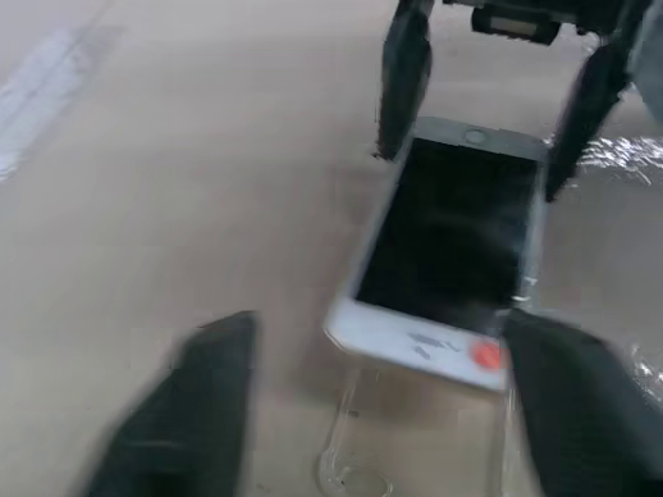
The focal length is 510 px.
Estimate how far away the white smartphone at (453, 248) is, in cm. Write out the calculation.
Physical size: about 5.6 cm
Edge pixels: (370, 228), (532, 268)
Apparent size = sqrt((532 - 370)^2 + (268 - 228)^2) = 167 px
Distance = focal length * physical size / apparent size = 510 * 5.6 / 167 = 17.1 cm
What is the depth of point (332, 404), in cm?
16.9
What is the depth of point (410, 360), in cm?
14.4
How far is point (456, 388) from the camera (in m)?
0.143
